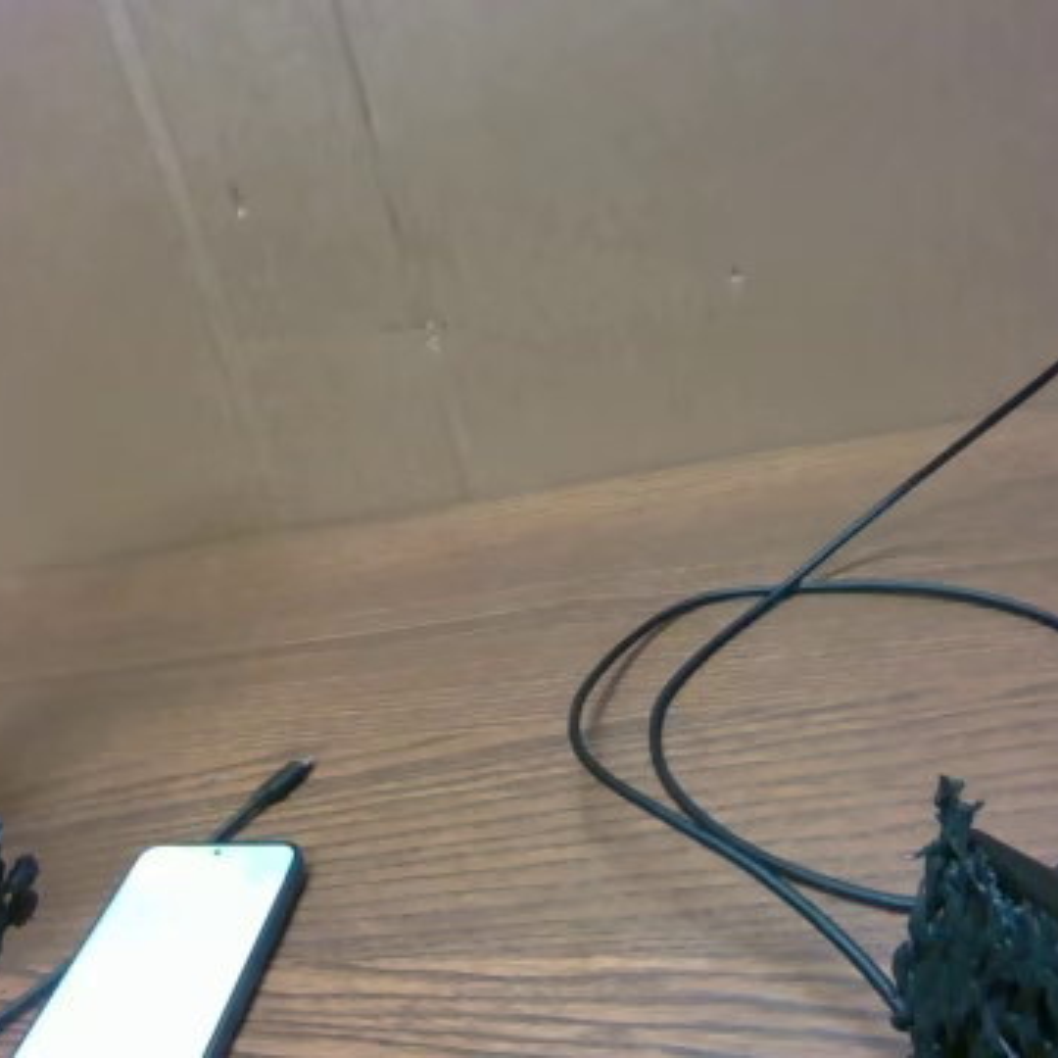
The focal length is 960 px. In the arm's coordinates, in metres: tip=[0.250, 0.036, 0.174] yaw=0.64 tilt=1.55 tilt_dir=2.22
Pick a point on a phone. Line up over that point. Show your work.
Phone: at (163, 980)
Going straight down, the gripper lands: below the picture
Gap right in the picture ≈ -0.155 m
Gap up in the picture ≈ 0.157 m
Picture right, in the arm's axes = (cos(yaw), sin(yaw)) = (cos(0.64), sin(0.64)) = (0.802, 0.597)
Picture up, in the arm's axes = (-sin(yaw), cos(yaw)) = (-0.597, 0.802)
Move = gap right × picture right + gap up × picture up = -0.155 × (0.802, 0.597) + 0.157 × (-0.597, 0.802) = (-0.218, 0.033) m
New position = tip + move = (0.250, 0.036) + (-0.218, 0.033) = (0.032, 0.069) m
Distance to move = √((-0.218)² + 0.033²) = 0.220 m
Lined up to begin with (within 0.02 m)? 0.220 ≥ 0.02, so no
